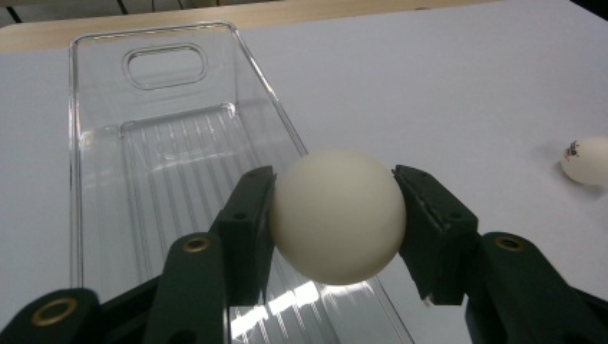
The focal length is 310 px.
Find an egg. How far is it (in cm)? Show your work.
Location: (585, 154)
Opposite edges: (584, 139), (584, 182)
Span in the image = 182 − 139 = 43 px
Real span ≈ 3.4 cm
Depth = focal length × real span / span in the image = 310 × 3.4 / 43 = 24.5 cm
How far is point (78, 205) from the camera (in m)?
0.124
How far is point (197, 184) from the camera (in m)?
0.221
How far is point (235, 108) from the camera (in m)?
0.270
